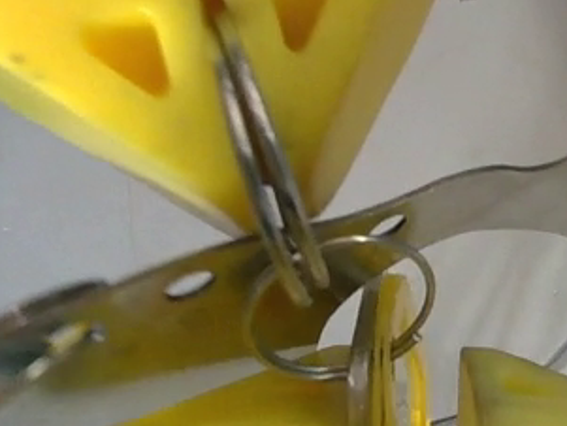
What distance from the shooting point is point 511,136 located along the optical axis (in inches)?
11.19

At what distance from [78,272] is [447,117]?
14.9 cm

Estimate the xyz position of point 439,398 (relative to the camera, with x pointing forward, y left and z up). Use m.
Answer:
(0.242, -0.050, -0.059)

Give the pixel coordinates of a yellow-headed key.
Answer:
[407, 409]

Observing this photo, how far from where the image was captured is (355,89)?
0.201 feet

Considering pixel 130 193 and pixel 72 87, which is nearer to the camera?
pixel 72 87

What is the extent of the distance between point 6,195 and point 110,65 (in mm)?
257

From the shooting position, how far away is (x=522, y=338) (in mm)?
247

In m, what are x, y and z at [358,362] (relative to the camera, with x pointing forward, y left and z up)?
(0.084, -0.008, -0.016)

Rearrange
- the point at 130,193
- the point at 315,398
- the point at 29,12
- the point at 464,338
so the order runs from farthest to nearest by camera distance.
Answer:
1. the point at 130,193
2. the point at 464,338
3. the point at 315,398
4. the point at 29,12

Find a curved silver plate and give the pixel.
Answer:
[562,202]

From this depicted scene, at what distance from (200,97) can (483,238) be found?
8.86 inches

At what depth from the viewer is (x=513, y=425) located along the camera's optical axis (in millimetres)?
71

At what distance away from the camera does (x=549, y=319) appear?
0.249 metres

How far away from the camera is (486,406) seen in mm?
75

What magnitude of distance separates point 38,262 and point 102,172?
0.130 ft

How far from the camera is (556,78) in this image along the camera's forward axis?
0.969 ft

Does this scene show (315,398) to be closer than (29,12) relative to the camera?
No

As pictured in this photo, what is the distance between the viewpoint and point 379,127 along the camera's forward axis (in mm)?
294

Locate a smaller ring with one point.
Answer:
[302,308]
